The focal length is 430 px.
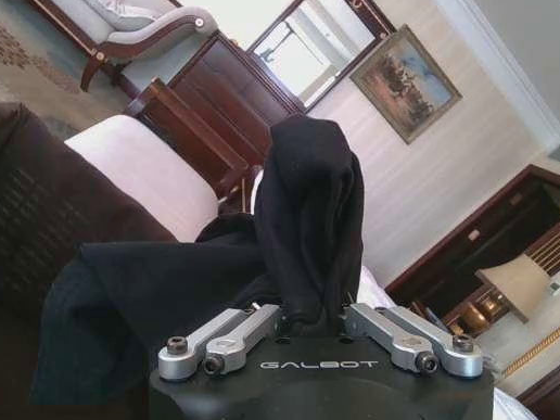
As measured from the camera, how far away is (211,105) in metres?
2.979

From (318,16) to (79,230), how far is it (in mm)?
3229

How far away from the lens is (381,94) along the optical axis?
3.550 m

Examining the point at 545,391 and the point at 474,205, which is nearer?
the point at 545,391

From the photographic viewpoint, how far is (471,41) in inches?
136.21

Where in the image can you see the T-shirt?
[309,196]

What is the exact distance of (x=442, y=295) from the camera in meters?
4.065

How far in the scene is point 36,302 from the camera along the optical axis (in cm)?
48.0

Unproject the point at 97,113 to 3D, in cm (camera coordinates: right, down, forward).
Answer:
(-107.7, -56.9, 250.7)

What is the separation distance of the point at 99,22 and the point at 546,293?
3.352m

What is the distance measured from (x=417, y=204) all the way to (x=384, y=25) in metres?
1.590

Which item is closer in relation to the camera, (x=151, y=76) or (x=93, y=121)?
(x=93, y=121)

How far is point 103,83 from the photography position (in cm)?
302.7

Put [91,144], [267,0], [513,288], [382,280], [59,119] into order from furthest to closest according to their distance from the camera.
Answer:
[382,280], [267,0], [513,288], [59,119], [91,144]

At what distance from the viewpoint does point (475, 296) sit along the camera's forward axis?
3.016 m

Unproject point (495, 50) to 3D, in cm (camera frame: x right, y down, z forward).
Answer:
(177.5, -131.6, 347.3)

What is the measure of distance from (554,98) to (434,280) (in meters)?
1.867

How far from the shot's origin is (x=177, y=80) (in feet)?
9.537
